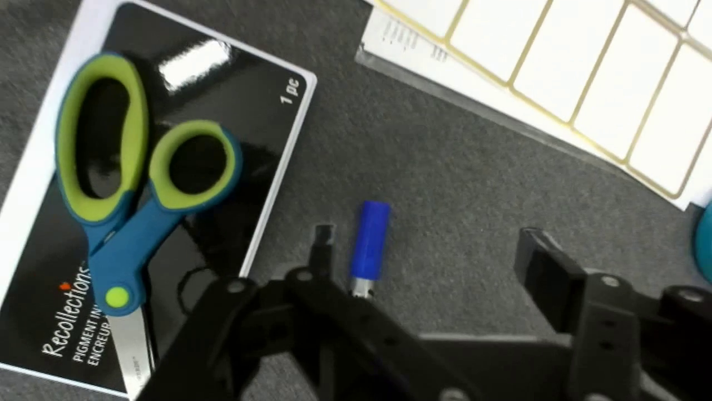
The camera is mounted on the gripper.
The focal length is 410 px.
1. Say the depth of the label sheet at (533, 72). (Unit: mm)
266 mm.
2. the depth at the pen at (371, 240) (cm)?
23.7 cm.
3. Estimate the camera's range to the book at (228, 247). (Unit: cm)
21.6 cm.
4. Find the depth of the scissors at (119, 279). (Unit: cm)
19.4 cm.
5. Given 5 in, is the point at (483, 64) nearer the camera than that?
No.
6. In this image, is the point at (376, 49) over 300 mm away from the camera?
No.
